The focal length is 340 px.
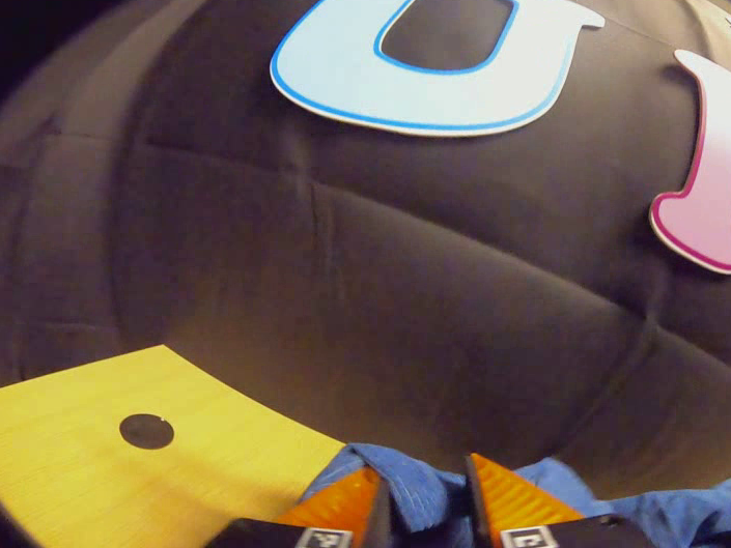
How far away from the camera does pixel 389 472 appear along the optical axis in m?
0.104

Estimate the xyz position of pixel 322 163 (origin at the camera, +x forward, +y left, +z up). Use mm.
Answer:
(258, 37, 103)

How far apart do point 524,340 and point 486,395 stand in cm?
6.6

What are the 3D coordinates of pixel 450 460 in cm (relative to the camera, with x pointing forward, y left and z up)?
(27.7, -8.0, -21.3)

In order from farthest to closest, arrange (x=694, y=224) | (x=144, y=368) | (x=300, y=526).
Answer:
(x=144, y=368) → (x=694, y=224) → (x=300, y=526)

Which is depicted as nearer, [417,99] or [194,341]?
[417,99]

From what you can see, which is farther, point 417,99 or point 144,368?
point 144,368

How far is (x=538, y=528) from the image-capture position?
0.050m

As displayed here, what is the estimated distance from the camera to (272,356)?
0.309 metres

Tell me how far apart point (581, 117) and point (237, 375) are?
0.429m

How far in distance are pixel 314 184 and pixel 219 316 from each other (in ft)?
0.592

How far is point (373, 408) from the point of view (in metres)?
0.286

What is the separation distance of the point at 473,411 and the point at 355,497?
0.686 ft

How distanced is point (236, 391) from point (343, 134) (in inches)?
12.26

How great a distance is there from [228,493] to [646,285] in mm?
409

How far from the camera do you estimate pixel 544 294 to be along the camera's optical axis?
230 mm

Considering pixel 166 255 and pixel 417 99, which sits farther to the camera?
pixel 166 255

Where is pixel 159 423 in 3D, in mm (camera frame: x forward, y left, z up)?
(256, 219, -156)

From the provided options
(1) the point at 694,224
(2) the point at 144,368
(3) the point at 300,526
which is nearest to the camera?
(3) the point at 300,526

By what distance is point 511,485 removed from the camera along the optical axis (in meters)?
0.084

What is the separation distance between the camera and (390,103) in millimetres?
229

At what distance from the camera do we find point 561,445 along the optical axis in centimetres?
24.4

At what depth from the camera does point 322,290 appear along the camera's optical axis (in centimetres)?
27.9
